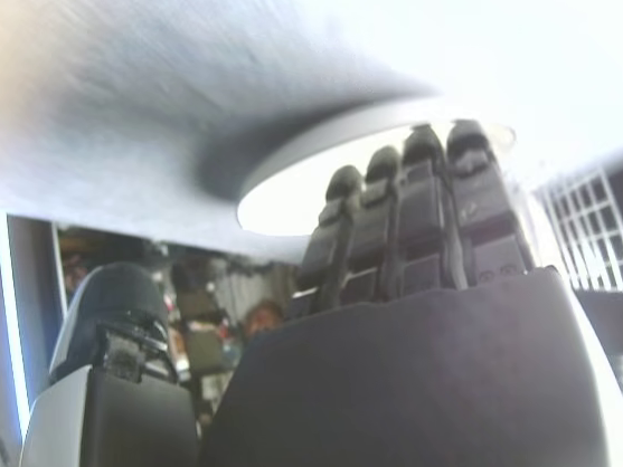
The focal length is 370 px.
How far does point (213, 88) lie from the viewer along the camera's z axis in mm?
158

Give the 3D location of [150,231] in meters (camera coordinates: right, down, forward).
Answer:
(-0.141, -0.001, 0.330)

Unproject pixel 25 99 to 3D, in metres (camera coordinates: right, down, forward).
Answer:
(-0.104, -0.049, 0.138)

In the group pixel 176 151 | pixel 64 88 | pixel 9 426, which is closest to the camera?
pixel 64 88

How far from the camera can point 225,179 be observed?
0.829 feet

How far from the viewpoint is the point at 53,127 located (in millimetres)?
158

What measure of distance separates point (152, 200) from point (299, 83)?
146mm

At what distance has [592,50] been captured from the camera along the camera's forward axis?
0.654 ft

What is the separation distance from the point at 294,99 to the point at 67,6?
9.5 centimetres

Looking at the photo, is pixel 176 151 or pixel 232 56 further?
pixel 176 151

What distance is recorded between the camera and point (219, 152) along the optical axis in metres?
0.213

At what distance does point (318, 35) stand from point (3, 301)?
50.4 cm

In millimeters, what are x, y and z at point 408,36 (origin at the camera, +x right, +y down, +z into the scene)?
(40, -81, 153)

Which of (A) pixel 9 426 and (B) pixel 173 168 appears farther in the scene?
(A) pixel 9 426

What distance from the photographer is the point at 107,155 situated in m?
0.189

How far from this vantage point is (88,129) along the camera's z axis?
0.165 metres

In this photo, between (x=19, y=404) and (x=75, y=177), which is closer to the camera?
(x=75, y=177)

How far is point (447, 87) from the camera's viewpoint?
202mm

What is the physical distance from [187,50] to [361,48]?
0.225 ft

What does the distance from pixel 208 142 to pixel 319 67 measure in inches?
2.91

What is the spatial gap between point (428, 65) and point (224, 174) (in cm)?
13.9

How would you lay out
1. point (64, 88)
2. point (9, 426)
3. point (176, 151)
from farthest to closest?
point (9, 426) > point (176, 151) > point (64, 88)

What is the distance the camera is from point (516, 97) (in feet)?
0.773
